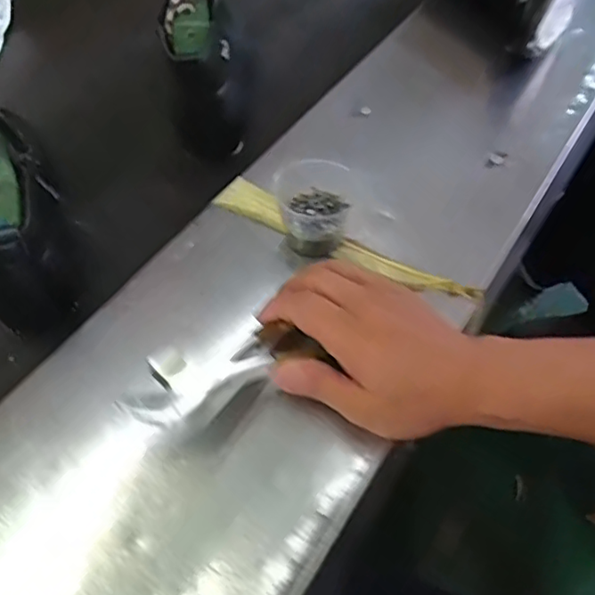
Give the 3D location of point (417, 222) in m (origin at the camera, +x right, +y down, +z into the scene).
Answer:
(0.122, -0.077, 0.636)

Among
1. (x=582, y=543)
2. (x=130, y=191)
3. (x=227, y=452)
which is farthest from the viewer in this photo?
(x=582, y=543)

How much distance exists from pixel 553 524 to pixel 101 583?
86.1 cm

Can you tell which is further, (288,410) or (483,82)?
(483,82)

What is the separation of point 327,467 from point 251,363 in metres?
0.077

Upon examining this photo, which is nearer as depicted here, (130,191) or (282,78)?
(130,191)

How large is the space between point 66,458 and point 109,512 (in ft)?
0.148

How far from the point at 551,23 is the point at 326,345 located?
0.442m

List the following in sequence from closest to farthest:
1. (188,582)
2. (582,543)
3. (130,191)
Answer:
1. (188,582)
2. (130,191)
3. (582,543)

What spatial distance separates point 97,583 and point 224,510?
7.7 cm

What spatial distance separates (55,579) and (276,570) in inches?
4.75

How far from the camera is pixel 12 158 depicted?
1.437 feet

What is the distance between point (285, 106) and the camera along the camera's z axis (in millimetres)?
740

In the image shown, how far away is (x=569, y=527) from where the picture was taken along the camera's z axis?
991 mm

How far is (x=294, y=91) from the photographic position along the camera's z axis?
0.737 metres

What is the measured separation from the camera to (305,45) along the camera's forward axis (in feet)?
2.405

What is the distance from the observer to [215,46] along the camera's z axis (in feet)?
1.802

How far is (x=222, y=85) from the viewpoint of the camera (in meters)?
0.562

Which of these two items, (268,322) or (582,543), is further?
(582,543)

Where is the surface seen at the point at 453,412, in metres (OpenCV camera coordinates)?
(0.091, 0.067, 0.364)

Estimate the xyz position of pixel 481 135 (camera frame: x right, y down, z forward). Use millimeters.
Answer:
(165, -145, 561)

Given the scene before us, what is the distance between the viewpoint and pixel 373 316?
0.368 metres

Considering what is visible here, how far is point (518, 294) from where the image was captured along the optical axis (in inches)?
48.36
